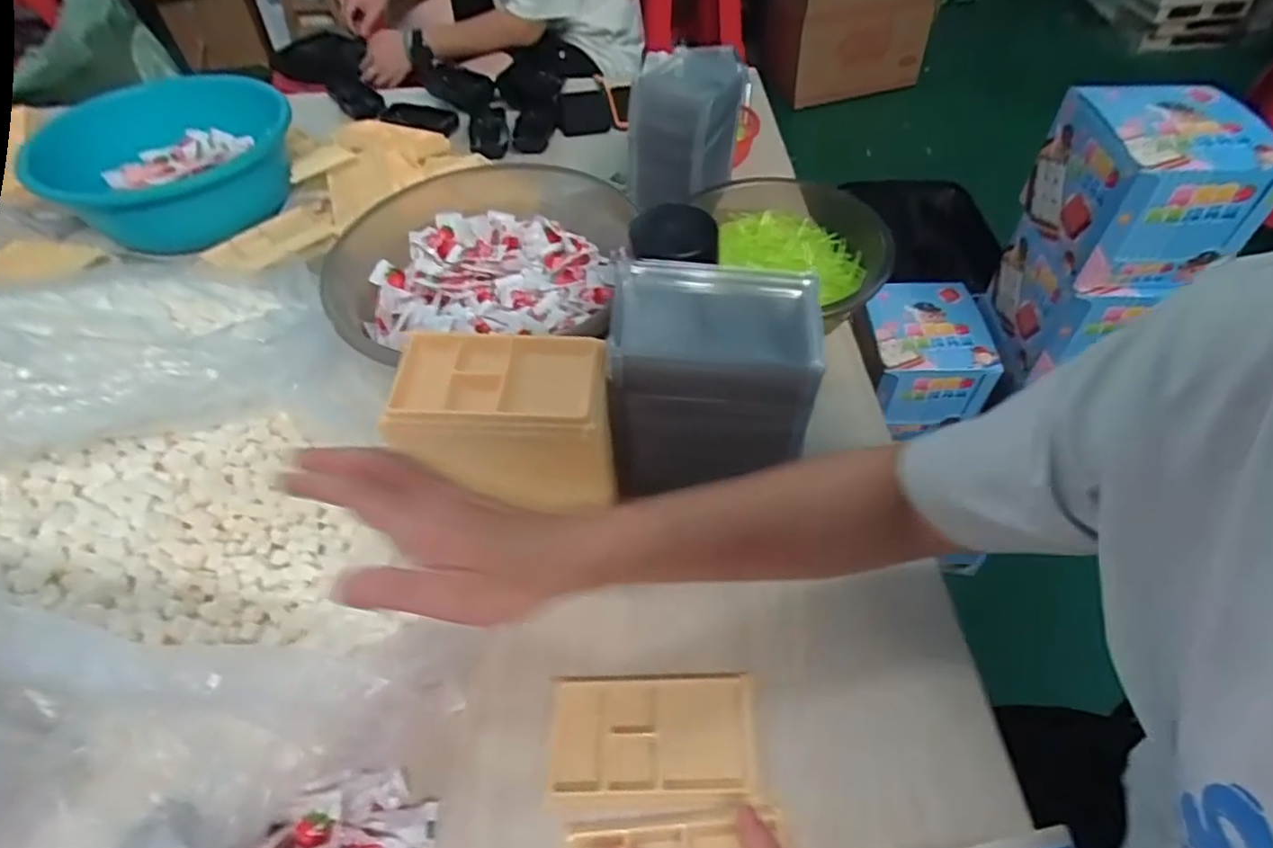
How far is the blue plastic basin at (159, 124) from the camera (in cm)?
80.3
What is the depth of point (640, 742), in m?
0.413
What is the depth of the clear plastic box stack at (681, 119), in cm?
68.7
